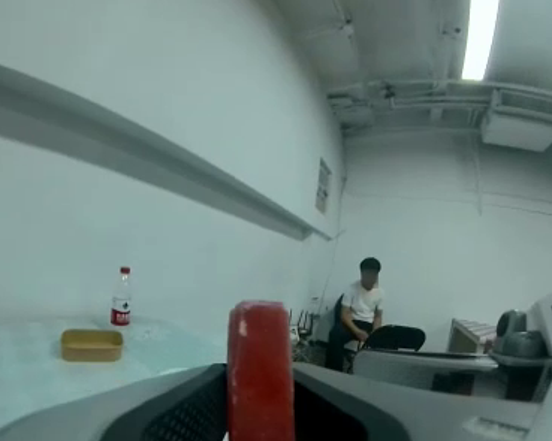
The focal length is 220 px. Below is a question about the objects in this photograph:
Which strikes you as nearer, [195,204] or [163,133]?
[163,133]

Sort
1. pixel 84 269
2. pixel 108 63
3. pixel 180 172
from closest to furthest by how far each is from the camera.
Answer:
pixel 108 63, pixel 84 269, pixel 180 172

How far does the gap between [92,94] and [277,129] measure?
1203mm

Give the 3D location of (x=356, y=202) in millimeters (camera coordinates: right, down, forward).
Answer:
(1077, -252, 3032)

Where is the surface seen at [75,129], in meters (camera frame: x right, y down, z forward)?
(-0.701, -0.366, 0.618)

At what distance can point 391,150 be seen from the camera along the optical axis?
2.95 metres

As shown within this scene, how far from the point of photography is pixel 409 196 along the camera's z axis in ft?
9.04

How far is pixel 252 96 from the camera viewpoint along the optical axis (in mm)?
1306

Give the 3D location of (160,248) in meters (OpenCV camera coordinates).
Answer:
(-0.539, 0.124, 0.967)

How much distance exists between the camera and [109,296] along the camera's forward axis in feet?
2.40

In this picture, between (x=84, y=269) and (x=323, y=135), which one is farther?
(x=323, y=135)

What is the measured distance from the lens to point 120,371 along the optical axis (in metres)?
0.38

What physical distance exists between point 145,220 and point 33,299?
0.55 m

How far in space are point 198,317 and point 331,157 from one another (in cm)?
231.9

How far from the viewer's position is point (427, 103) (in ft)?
7.70

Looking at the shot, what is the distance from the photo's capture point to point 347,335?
2.09m

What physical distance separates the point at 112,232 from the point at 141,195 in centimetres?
20.8

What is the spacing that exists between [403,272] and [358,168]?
4.869ft

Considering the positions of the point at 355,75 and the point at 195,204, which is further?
the point at 355,75

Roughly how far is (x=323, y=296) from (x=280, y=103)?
91.45 inches

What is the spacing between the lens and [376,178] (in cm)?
297.8

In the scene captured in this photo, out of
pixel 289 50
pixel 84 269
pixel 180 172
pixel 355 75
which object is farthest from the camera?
pixel 355 75

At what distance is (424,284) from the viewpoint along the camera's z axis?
2.46 metres
